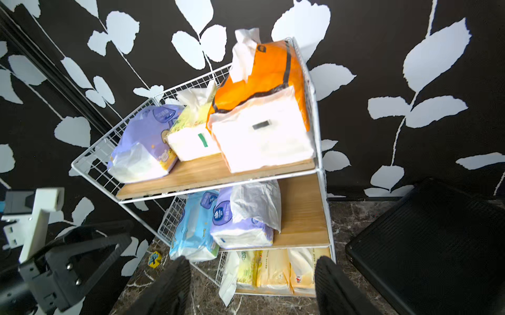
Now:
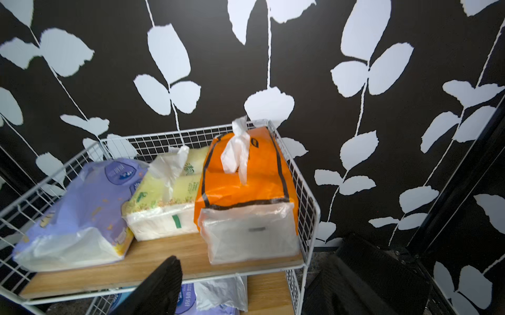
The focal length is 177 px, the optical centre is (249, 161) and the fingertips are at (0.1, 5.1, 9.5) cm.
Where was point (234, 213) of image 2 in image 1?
[236, 111]
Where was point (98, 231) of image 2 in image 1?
[143, 146]
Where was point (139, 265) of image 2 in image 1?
[179, 177]
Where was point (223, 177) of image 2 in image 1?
[230, 85]
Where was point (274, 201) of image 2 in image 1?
[274, 91]
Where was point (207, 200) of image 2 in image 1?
[216, 107]
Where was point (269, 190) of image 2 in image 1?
[269, 82]
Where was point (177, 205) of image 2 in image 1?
[200, 125]
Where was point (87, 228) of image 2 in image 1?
[135, 144]
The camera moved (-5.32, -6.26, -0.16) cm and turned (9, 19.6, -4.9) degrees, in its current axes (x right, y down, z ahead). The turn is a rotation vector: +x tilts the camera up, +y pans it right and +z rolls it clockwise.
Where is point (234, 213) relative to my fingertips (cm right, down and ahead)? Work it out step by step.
Match in image 1: (236, 111)
Lens distortion: small, but non-square pixels can throw off triangulation
Depth by eye: about 15.7 cm
Right of the camera: about -1.4 cm
Down from the camera: about 4.3 cm
Offset = (right, down, depth) - fingertips = (-1.4, 4.3, 15.7) - (0.1, 5.1, 9.5) = (-1.5, -0.8, 6.2) cm
Between the fingers? no
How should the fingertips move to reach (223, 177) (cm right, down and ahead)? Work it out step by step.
Match in image 1: (230, 85)
Lens distortion: small, but non-square pixels can throw off triangulation
Depth by eye: about 18.2 cm
Right of the camera = (x - centre x) * depth / focal length = (223 - 249) * 18.2 / 177 = -2.7 cm
Down from the camera = (y - centre y) * depth / focal length = (177 - 161) * 18.2 / 177 = 1.6 cm
Offset = (right, down, depth) - fingertips = (-2.7, 1.6, 18.2) - (0.1, 5.1, 9.5) = (-2.8, -3.5, 8.7) cm
Between the fingers? no
